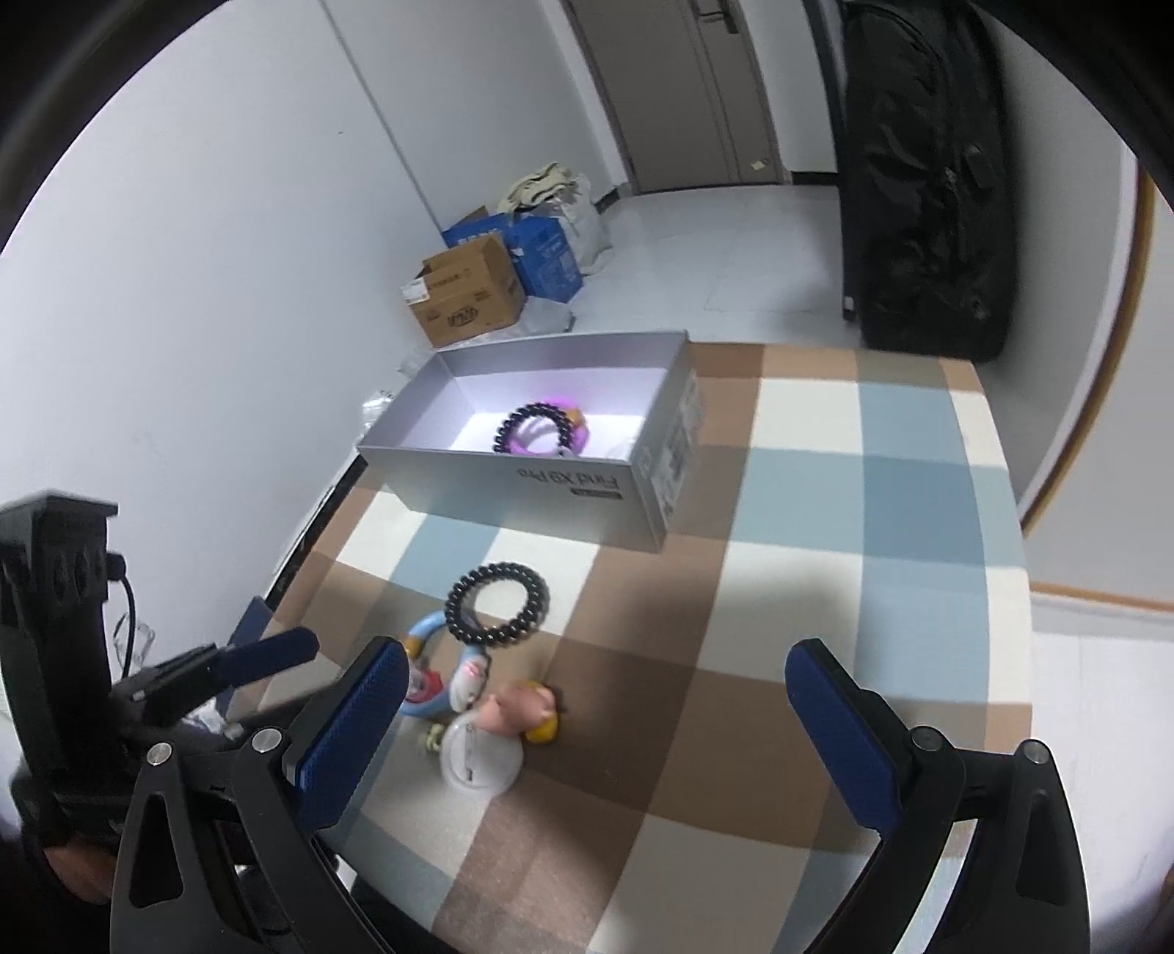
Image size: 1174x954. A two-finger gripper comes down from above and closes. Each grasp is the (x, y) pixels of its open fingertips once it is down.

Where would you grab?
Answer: [[511, 764], [533, 665]]

